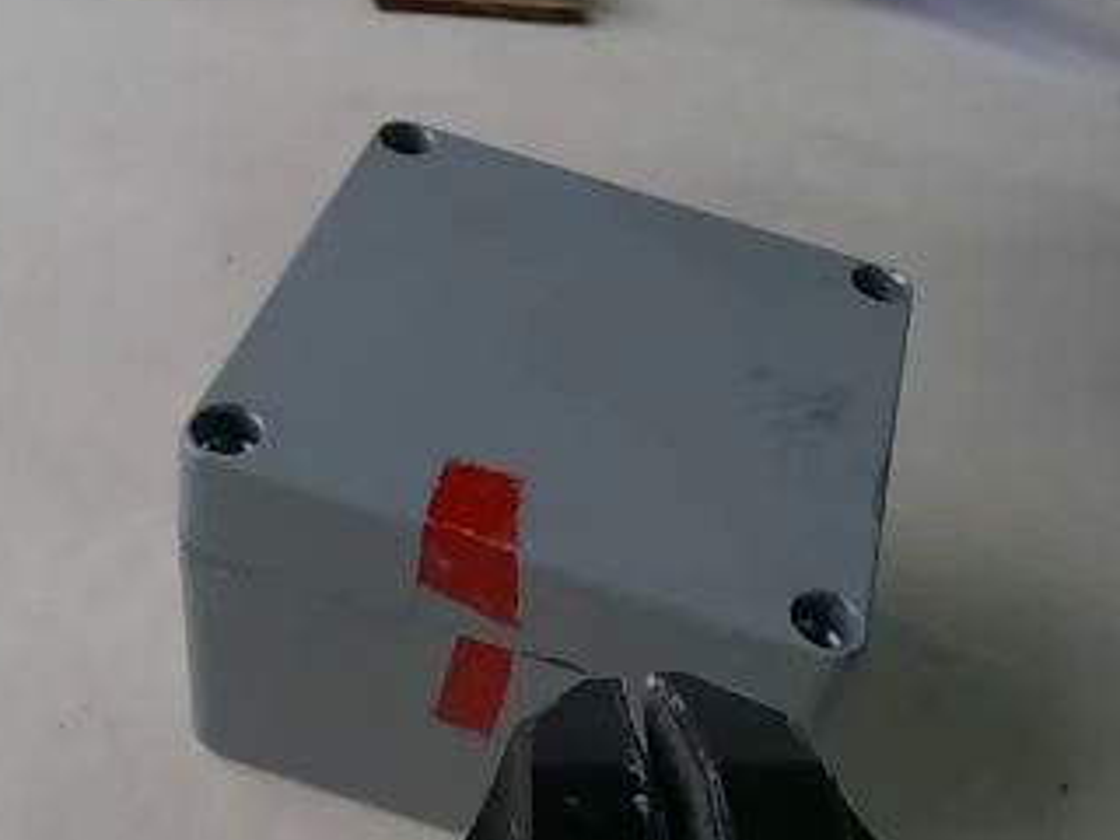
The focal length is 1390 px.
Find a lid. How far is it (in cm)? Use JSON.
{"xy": [565, 372], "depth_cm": 16.5}
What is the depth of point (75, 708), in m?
0.189
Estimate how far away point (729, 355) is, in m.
0.173
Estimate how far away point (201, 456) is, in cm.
14.5
